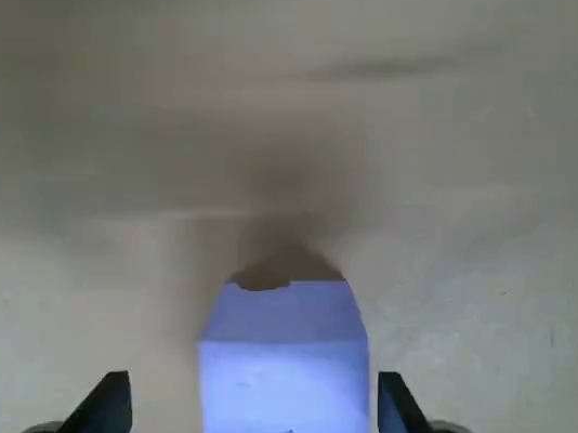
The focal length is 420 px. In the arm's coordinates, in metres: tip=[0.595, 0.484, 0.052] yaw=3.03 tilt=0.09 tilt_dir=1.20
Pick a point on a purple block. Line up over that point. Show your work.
Purple block: at (281, 379)
Going straight down, the gripper lands at: (257, 374)
Offset right in the picture: about 0.009 m
Offset up in the picture: about 0.009 m
Picture right, in the arm's axes = (cos(yaw), sin(yaw)) = (cos(3.03), sin(3.03)) = (-0.994, 0.111)
Picture up, in the arm's axes = (-sin(yaw), cos(yaw)) = (-0.111, -0.994)
Move = offset right * picture right + offset up * picture up = 0.009 * (-0.994, 0.111) + 0.009 * (-0.111, -0.994) = (-0.010, -0.008) m
Target = tip + move = (0.595, 0.484) + (-0.010, -0.008) = (0.585, 0.476) m
Distance to move = sqrt((-0.010)^2 + (-0.008)^2) = 0.013 m
Already lined up (within 0.02 m)? 0.013 < 0.02, so yes
